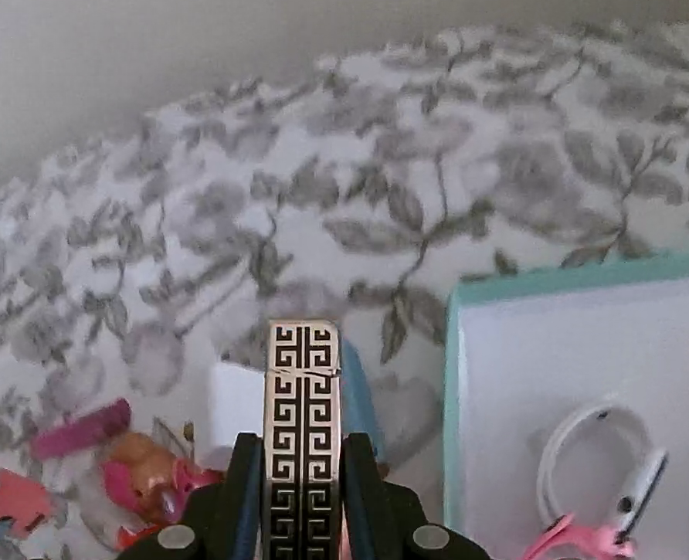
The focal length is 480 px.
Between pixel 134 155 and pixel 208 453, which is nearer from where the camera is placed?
pixel 208 453

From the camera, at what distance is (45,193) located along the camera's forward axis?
0.480 meters

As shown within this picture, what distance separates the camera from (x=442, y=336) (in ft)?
0.736

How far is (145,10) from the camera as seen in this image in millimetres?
419

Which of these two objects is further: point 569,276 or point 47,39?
point 47,39

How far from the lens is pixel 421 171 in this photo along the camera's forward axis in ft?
0.949

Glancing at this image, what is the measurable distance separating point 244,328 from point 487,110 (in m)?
0.219

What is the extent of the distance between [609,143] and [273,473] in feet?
0.896

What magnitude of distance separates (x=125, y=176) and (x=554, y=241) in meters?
0.378

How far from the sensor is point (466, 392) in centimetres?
20.0

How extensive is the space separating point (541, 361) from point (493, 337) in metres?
0.026

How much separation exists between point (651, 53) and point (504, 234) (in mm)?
242

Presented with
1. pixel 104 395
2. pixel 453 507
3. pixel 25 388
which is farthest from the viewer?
pixel 25 388

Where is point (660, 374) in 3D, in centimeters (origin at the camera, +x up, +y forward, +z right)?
(-3.7, 17.5, 14.1)

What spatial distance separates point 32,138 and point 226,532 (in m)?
0.682

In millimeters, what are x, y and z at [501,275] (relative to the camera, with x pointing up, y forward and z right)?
(3, 233, 80)

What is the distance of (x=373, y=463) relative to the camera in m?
0.104

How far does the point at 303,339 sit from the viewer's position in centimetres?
12.5

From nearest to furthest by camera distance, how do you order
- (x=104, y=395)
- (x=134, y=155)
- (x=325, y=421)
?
(x=325, y=421) < (x=104, y=395) < (x=134, y=155)

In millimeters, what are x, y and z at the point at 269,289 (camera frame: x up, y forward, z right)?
(-5, 274, -43)

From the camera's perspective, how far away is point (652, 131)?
0.255m

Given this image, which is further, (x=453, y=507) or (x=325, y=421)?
(x=453, y=507)

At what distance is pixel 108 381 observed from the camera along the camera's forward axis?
274 mm
